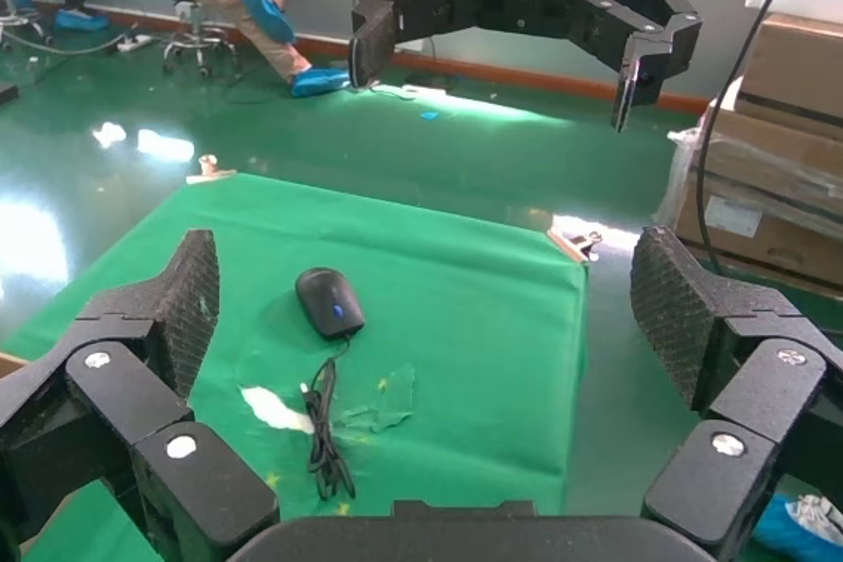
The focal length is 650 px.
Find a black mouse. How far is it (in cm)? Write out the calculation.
Location: (328, 298)
Endpoints: (312, 268), (347, 339)
Apparent size = √((347 - 312)² + (339 - 268)²) = 79 px
True size ≈ 8.8 cm
Depth = focal length × true size / apparent size = 650 × 8.8 / 79 = 72.4 cm
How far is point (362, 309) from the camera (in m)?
0.729
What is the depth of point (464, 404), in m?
0.623
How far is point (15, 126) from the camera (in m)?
2.396
